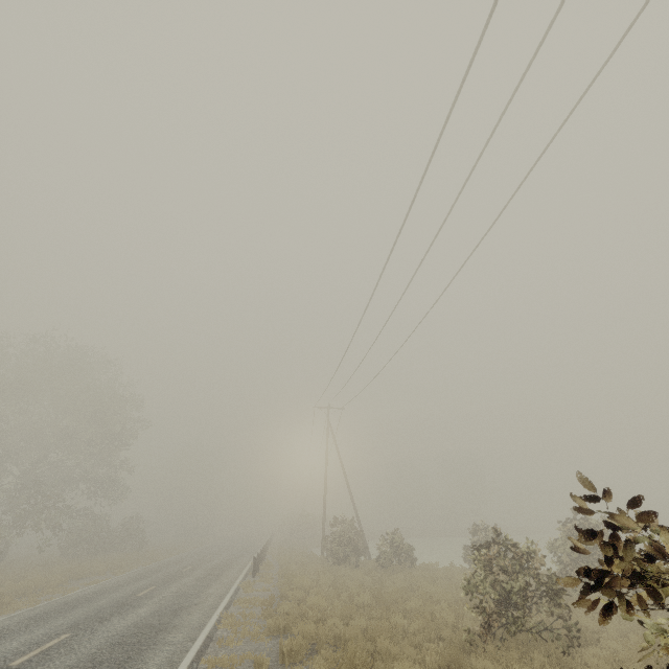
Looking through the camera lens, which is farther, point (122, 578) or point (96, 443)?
point (96, 443)

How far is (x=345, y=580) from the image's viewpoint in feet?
51.3

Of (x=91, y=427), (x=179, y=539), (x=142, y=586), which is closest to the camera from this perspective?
(x=142, y=586)

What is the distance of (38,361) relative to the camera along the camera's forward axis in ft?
93.1

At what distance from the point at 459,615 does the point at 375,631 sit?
303 cm

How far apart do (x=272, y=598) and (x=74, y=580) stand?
16346 millimetres

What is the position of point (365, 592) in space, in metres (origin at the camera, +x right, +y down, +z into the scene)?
(1.23, 10.25, 13.30)

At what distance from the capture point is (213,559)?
2530cm

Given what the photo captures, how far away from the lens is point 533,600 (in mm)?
8352

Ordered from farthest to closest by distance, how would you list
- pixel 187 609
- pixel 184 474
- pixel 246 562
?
pixel 184 474 → pixel 246 562 → pixel 187 609

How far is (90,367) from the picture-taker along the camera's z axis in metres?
32.0

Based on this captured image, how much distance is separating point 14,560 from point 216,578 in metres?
21.9

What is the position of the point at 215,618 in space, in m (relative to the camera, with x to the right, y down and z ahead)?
(-3.82, 9.13, 10.77)

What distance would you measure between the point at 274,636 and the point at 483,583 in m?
6.03

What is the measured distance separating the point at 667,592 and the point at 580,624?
999 cm

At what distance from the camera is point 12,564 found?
24562 mm

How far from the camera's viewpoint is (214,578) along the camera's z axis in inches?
690

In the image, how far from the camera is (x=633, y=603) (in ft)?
7.09

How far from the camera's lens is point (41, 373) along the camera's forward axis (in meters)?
30.4

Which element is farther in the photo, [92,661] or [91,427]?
[91,427]
